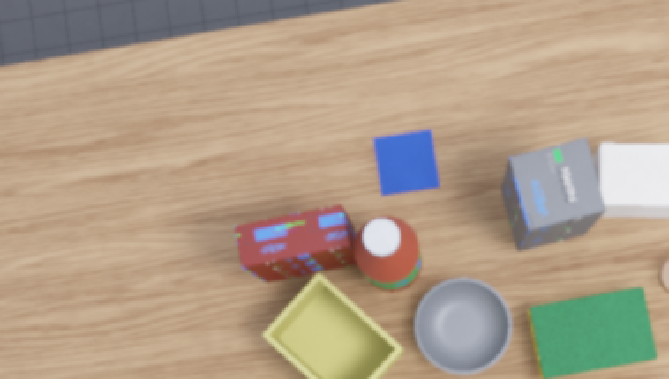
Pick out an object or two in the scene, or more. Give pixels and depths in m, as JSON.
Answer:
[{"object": "block", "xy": [641, 178], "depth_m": 1.271}, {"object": "tile", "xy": [406, 163], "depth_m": 1.374}]

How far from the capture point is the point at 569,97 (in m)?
1.376

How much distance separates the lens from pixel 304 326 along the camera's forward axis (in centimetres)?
136.0

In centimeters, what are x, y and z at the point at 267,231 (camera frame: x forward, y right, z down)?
(120.7, -6.0, 3.8)

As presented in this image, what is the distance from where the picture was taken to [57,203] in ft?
4.603

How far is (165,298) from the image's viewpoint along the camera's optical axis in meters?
1.379

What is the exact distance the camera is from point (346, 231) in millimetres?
1201

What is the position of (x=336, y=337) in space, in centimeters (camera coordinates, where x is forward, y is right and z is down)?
(135.6, 0.2, 14.9)

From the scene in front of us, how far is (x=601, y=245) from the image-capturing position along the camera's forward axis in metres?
1.351

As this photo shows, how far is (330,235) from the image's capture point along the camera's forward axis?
3.942ft

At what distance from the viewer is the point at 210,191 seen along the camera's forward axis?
4.566 ft
